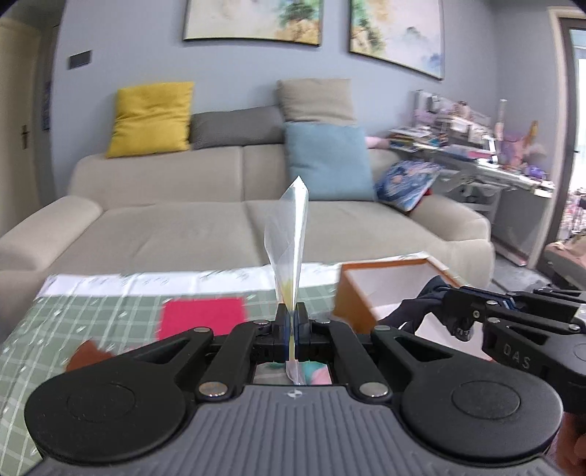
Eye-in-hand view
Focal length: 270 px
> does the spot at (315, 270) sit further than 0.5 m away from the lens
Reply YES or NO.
YES
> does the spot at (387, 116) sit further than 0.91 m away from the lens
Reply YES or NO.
YES
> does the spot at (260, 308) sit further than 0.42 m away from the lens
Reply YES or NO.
YES
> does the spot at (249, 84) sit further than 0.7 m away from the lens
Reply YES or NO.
YES
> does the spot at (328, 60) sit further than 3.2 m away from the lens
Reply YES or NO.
NO
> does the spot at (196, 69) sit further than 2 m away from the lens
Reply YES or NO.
NO
